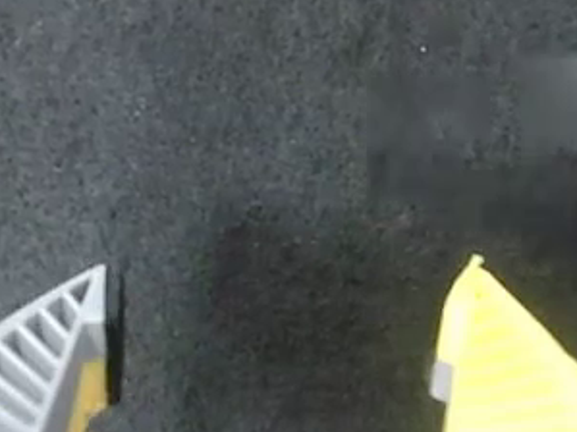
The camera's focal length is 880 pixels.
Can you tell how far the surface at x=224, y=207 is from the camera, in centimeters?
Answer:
14.3 cm
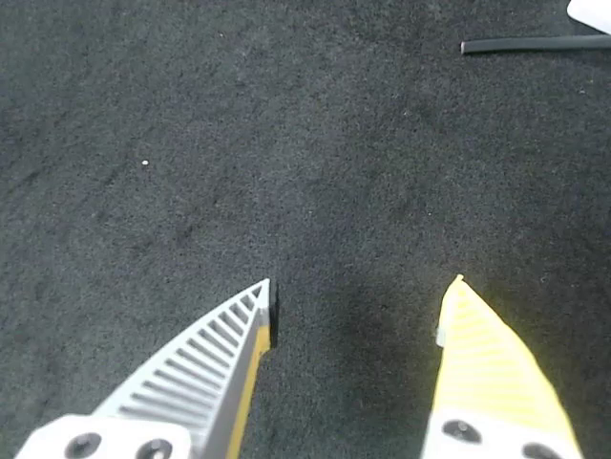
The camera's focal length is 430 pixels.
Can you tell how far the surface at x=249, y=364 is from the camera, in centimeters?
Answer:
10.4 cm
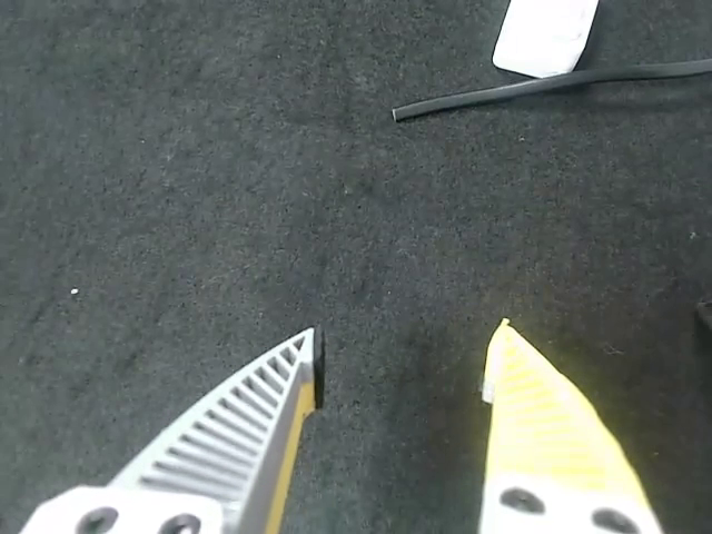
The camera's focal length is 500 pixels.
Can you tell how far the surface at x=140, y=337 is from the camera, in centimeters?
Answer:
17.8 cm
